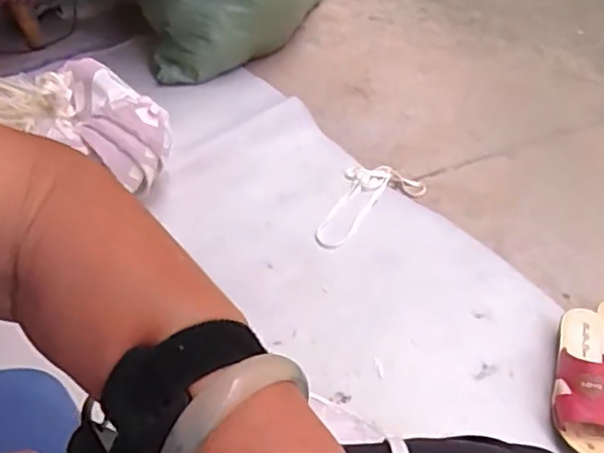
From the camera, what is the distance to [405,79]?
1.412 metres

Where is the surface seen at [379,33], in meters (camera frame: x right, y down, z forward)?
(0.208, -0.512, 1.658)

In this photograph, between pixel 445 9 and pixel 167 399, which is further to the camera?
pixel 445 9

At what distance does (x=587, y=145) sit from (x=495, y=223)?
369 millimetres

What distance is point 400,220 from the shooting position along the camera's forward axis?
1079mm

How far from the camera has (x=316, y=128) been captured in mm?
1276

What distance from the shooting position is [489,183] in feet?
3.806

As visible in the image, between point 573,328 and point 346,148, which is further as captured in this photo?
point 346,148

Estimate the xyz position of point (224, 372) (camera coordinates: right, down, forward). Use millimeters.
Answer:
(-27, 51, 220)

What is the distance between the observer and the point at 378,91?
1.362 m

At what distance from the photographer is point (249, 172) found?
4.142 feet

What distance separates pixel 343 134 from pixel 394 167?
0.475ft

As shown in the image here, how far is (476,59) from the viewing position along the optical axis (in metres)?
1.506

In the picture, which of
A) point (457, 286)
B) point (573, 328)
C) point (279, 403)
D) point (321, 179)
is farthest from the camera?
point (321, 179)

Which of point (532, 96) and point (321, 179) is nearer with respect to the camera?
point (321, 179)

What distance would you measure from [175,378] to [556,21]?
5.292ft

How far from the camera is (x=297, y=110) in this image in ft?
4.315

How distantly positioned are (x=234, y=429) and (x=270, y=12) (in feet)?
4.264

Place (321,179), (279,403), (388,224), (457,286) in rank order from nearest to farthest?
(279,403), (457,286), (388,224), (321,179)

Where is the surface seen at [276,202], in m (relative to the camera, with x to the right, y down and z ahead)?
(-0.048, -0.045, 1.195)

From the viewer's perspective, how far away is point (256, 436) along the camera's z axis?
202mm

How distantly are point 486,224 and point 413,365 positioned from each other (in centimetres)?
30.7

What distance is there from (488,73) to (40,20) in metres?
1.178
